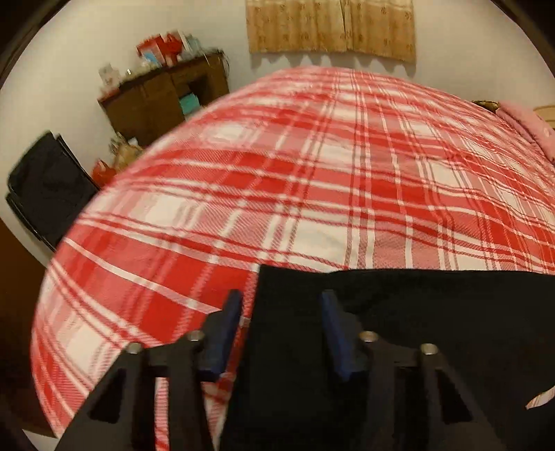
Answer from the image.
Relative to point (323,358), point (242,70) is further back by 61.2 inches.
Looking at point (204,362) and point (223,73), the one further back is point (223,73).
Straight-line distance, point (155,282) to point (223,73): 90.6 inches.
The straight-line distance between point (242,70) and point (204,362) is 95.6 inches.
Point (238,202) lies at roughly 7.9 inches from the camera.
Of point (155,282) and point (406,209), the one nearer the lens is point (155,282).
